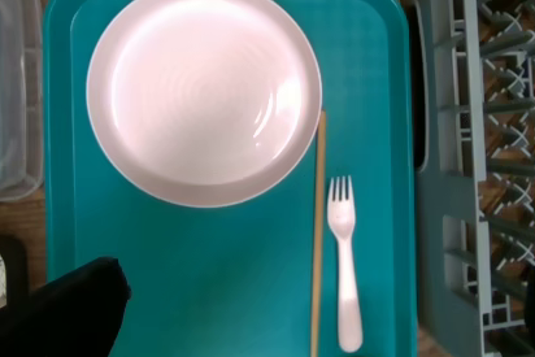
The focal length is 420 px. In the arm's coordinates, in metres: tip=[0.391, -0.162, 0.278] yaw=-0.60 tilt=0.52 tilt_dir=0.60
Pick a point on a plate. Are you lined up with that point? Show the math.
Plate: at (205, 91)
Spot straight below the gripper: (260, 179)
Offset right in the image ≈ -0.047 m
Offset up in the image ≈ 0.073 m
Image right, in the arm's axes = (cos(yaw), sin(yaw)) = (cos(-0.60), sin(-0.60)) = (0.825, -0.565)
Image up, in the arm's axes = (-sin(yaw), cos(yaw)) = (0.565, 0.825)
Move = offset right × image right + offset up × image up = -0.047 × (0.825, -0.565) + 0.073 × (0.565, 0.825) = (0.002, 0.087) m
Target = tip + move = (0.391, -0.162) + (0.002, 0.087) = (0.393, -0.075) m
Distance to move = √(0.002² + 0.087²) = 0.087 m
Lined up (within 0.02 m)? 0.087 ≥ 0.02, so no
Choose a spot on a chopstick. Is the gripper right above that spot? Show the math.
Chopstick: at (321, 125)
Spot straight below the gripper: (260, 179)
Offset right in the image ≈ 0.054 m
Offset up in the image ≈ 0.048 m
Image right, in the arm's axes = (cos(yaw), sin(yaw)) = (cos(-0.60), sin(-0.60)) = (0.825, -0.565)
Image up, in the arm's axes = (-sin(yaw), cos(yaw)) = (0.565, 0.825)
Move = offset right × image right + offset up × image up = 0.054 × (0.825, -0.565) + 0.048 × (0.565, 0.825) = (0.072, 0.009) m
Target = tip + move = (0.391, -0.162) + (0.072, 0.009) = (0.463, -0.153) m
Distance to move = √(0.072² + 0.009²) = 0.073 m
Lined up (within 0.02 m)? 0.073 ≥ 0.02, so no
